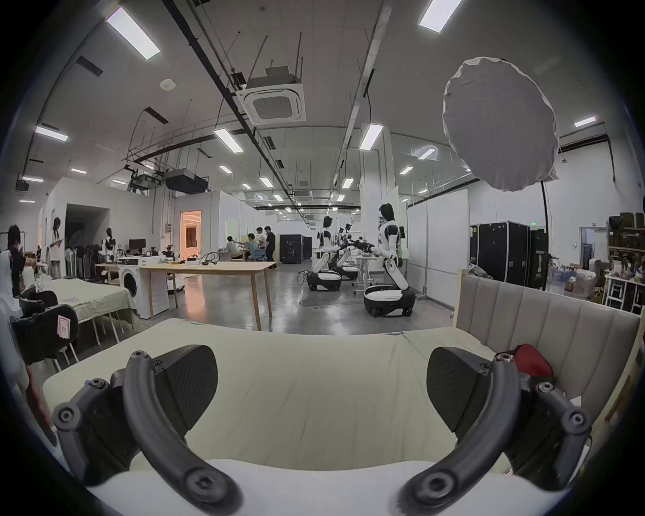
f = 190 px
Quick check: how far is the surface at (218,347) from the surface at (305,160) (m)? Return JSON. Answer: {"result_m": 8.36}
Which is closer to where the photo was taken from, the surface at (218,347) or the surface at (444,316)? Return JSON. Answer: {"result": "surface at (218,347)"}
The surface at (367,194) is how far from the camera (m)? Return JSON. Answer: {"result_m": 5.71}
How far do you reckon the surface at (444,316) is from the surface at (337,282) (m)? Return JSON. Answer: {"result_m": 2.13}
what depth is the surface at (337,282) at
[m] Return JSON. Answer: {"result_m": 3.79}
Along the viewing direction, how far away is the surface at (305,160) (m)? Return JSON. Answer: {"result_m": 7.67}
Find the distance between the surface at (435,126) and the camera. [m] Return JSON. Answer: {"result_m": 4.59}
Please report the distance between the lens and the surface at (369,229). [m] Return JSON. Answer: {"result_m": 5.76}
